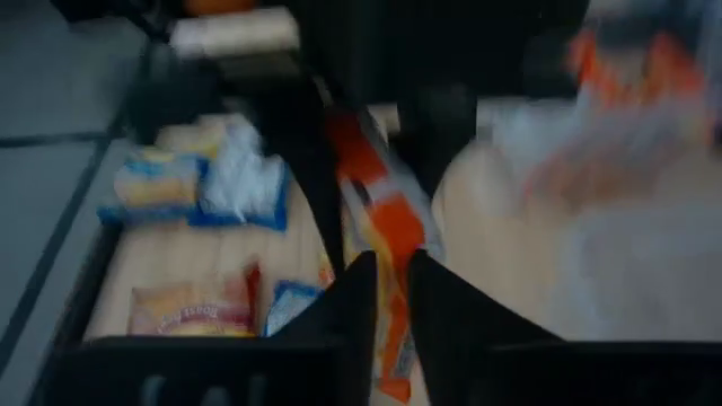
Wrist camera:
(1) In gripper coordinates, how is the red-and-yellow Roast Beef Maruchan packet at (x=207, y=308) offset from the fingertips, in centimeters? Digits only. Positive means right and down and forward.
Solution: -15.8, 15.2, 19.2
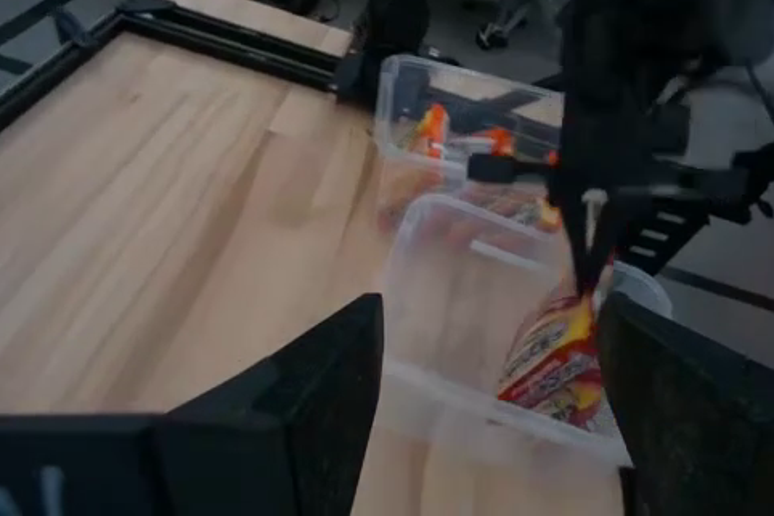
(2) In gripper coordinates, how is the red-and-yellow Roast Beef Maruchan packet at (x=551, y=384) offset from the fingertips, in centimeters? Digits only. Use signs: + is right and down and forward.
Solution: 6.9, 19.7, 24.7
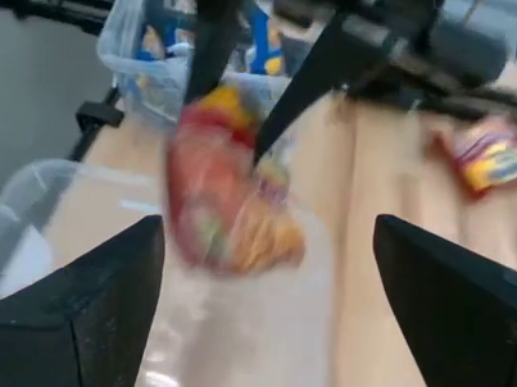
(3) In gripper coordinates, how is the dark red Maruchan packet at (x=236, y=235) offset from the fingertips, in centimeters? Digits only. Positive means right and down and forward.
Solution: -1.0, 3.4, 5.5
